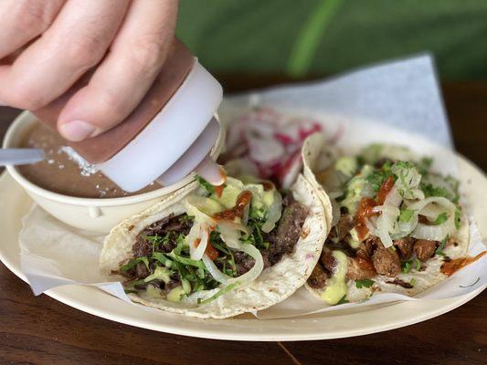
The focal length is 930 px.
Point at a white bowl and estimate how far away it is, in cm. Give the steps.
Position in the image: (87, 206)
Endpoints: (8, 172), (185, 184)
Apparent size = √((185 − 8)² + (184 − 172)²) = 177 px
Actual size ≈ 9.7 cm
Distance from the camera = focal length × actual size ÷ apparent size = 930 × 9.7 ÷ 177 = 51.0 cm
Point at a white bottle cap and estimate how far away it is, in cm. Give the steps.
Position in the image: (171, 136)
Endpoints: (122, 188), (220, 85)
Apparent size = √((220 − 122)² + (188 − 85)²) = 142 px
Actual size ≈ 6.5 cm
Distance from the camera = focal length × actual size ÷ apparent size = 930 × 6.5 ÷ 142 = 42.6 cm
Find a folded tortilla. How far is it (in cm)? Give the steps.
Position in the image: (238, 296)
Endpoints: (100, 261), (319, 255)
Apparent size = √((319 − 100)² + (261 − 255)²) = 219 px
Actual size ≈ 11.9 cm
Distance from the camera = focal length × actual size ÷ apparent size = 930 × 11.9 ÷ 219 = 50.5 cm
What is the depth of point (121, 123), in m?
0.415
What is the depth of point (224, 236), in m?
0.497
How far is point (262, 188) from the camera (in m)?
0.527
